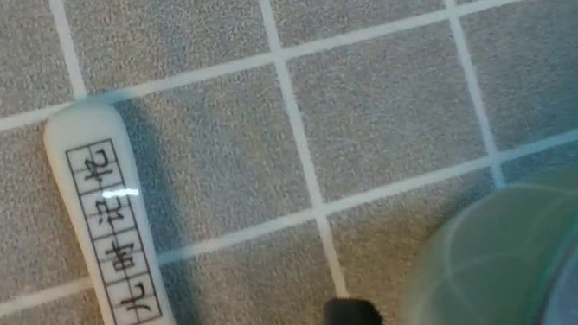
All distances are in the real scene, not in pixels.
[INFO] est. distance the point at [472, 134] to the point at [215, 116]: 62 mm
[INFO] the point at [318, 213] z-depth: 175 mm
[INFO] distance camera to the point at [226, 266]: 168 mm
